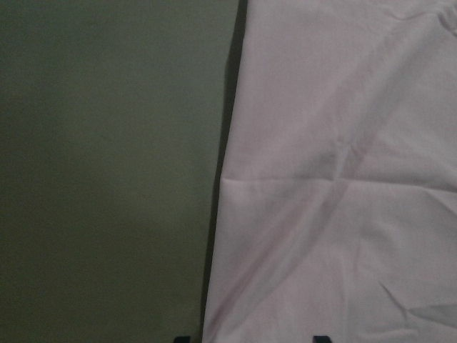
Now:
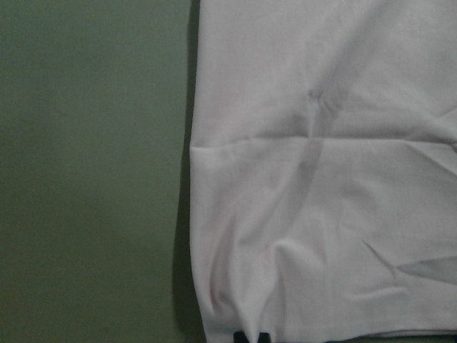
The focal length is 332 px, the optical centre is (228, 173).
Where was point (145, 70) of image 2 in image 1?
[185, 103]
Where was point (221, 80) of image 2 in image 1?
[256, 117]
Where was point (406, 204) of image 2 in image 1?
[421, 249]
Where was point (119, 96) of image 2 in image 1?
[159, 126]
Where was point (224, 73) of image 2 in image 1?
[259, 111]
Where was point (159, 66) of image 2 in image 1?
[198, 100]
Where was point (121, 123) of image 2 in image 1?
[159, 152]
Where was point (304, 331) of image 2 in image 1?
out of view
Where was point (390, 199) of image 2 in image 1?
[406, 243]
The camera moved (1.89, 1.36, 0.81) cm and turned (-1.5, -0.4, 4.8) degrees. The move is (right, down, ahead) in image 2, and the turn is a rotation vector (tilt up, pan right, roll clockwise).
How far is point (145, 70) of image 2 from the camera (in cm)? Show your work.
Same point in image 1: (185, 103)
Lens distortion: small
With the camera's turn undone = (185, 103) rotated by (1.5, 0.4, -4.8) degrees = (181, 98)
Parallax in x = 181 − 145 = 36 px
Pixels from centre = 181 − 228 = -47 px
Depth = (focal length × move right − pixels from centre × move ahead) ÷ parallax = (332 × 1.89 − (-47) × 0.81) ÷ 36 = (627.48 − (-38.07)) ÷ 36 = 665.55 ÷ 36 = 18.5 cm
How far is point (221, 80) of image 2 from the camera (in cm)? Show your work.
Same point in image 1: (256, 117)
Lens distortion: small
With the camera's turn undone = (256, 117) rotated by (1.5, 0.4, -4.8) degrees = (253, 106)
Parallax in x = 253 − 221 = 32 px
Pixels from centre = 253 − 228 = 25 px
Depth = (focal length × move right − pixels from centre × move ahead) ÷ parallax = (332 × 1.89 − 25 × 0.81) ÷ 32 = (627.48 − 20.25) ÷ 32 = 607.23 ÷ 32 = 19.0 cm
